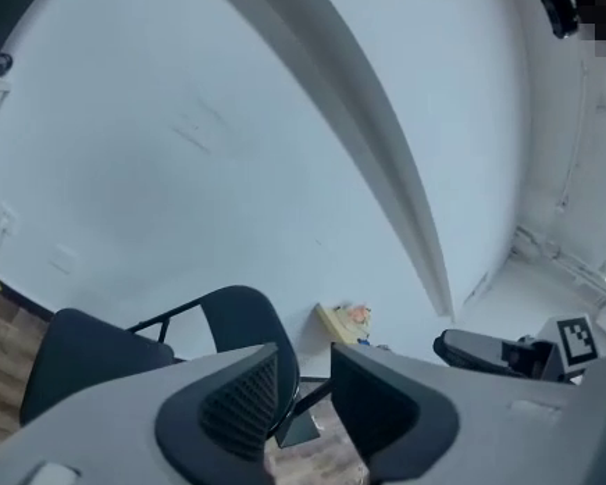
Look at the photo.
For the spot at pixel (321, 363) and the spot at pixel (349, 259), whose distance to the camera is larger? spot at pixel (321, 363)
For the spot at pixel (179, 334) and the spot at pixel (459, 303), whose distance to the camera is larger? spot at pixel (459, 303)
For the spot at pixel (285, 293) and the spot at pixel (375, 131), whose distance to the camera is larger? spot at pixel (285, 293)
Say the depth of the spot at pixel (285, 289). Give it in cm. 101.5
So how far is the spot at pixel (285, 293) from the spot at pixel (179, 334) in cm? 54.8
How much is the distance from the spot at pixel (375, 131) to the spot at pixel (285, 289) in cm? 83.1
Determine the distance from the spot at pixel (459, 303) to the spot at pixel (321, 363). Give it in cm. 200.8
